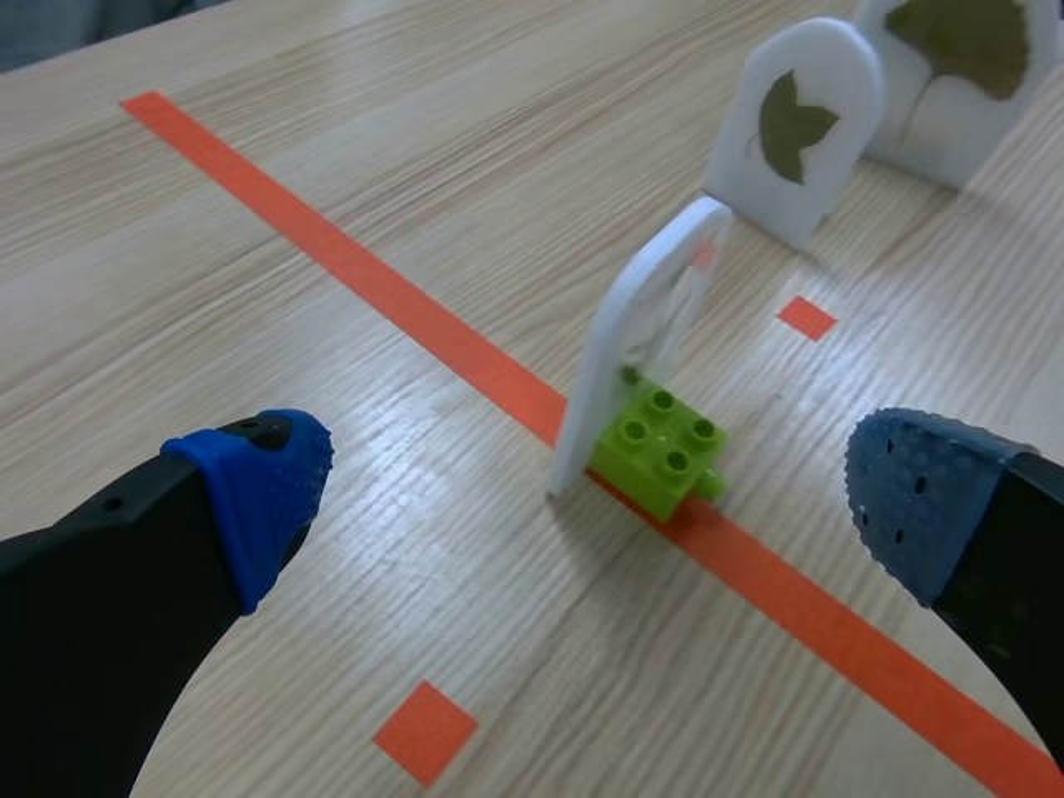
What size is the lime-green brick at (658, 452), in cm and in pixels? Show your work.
Physical size ~ 4.1 cm
Edge pixels: (614, 421), (718, 495)
Size in pixels = sqrt((718 - 614)**2 + (495 - 421)**2) = 128 px
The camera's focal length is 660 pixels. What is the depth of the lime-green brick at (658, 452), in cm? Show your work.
Distance = focal length * physical size / size in pixels = 660 * 4.1 / 128 = 21.1 cm
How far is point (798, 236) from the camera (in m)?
0.297
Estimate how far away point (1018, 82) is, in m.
0.299
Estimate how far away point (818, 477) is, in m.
0.228
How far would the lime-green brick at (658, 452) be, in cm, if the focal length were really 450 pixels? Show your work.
Distance = focal length * physical size / size in pixels = 450 * 4.1 / 128 = 14.4 cm
